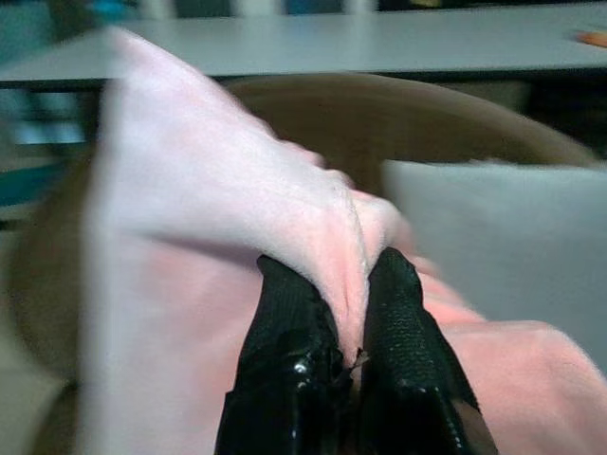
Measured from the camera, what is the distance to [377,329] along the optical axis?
2.54 inches

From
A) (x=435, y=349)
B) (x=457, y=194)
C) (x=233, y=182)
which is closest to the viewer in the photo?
(x=435, y=349)

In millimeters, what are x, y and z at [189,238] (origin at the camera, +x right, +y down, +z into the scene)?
(-33, 4, 109)

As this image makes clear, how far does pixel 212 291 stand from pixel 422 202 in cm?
34.5

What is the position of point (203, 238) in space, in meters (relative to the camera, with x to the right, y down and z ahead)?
(-0.028, 0.004, 0.103)

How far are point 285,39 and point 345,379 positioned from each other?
959 millimetres

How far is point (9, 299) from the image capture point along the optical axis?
0.489 metres

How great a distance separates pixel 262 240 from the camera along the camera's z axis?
81 mm

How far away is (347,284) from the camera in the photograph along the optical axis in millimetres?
69

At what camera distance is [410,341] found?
62mm

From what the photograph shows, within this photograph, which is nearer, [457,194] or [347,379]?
[347,379]

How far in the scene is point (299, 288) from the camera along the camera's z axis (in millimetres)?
68

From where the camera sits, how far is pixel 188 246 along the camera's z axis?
0.362ft

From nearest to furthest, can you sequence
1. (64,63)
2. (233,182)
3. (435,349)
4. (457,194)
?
(435,349), (233,182), (457,194), (64,63)

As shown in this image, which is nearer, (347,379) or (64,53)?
(347,379)

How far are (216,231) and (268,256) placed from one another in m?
0.024

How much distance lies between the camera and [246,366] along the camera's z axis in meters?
0.061

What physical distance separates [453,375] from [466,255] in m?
0.330

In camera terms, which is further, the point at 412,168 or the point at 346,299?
the point at 412,168

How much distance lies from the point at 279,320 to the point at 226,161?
0.054 meters

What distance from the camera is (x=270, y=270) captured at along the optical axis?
75 mm

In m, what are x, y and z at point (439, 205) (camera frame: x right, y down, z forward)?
(0.137, -0.021, 0.398)
